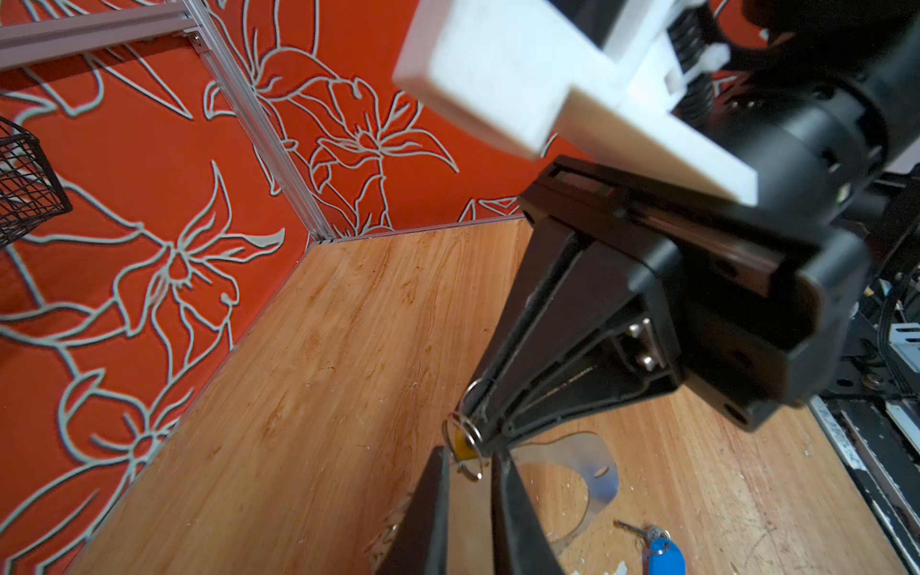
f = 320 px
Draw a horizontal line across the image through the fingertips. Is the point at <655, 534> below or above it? Below
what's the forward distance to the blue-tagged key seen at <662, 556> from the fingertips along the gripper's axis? 2.3 inches
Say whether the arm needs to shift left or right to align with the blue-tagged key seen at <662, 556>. Right
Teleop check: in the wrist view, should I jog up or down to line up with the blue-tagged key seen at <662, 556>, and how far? 7.1 inches down
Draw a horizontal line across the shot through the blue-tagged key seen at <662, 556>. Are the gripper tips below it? No
